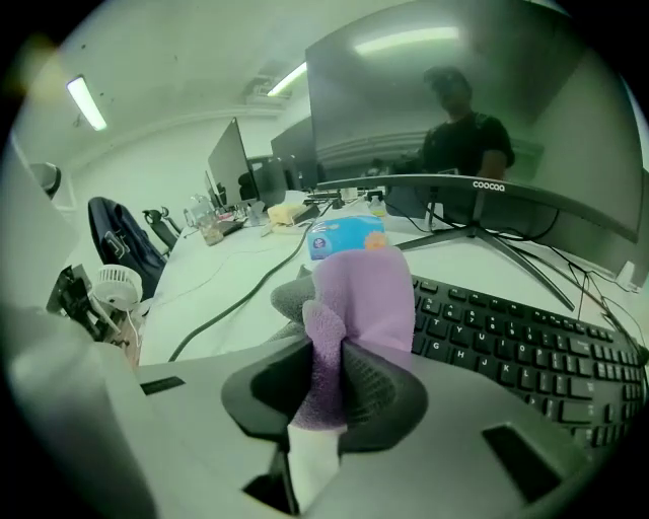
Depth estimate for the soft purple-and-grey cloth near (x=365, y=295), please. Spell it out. Twelve centimetres.
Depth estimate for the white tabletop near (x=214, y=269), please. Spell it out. Thirty-four centimetres.
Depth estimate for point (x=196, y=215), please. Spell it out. Forty-seven centimetres.
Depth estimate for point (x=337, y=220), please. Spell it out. Twenty-eight centimetres.
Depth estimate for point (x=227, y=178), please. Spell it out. Seventy-two centimetres.
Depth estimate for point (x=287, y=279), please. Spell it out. Twenty-four centimetres.
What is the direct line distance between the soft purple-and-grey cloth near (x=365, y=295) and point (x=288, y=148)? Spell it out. One hundred nine centimetres.
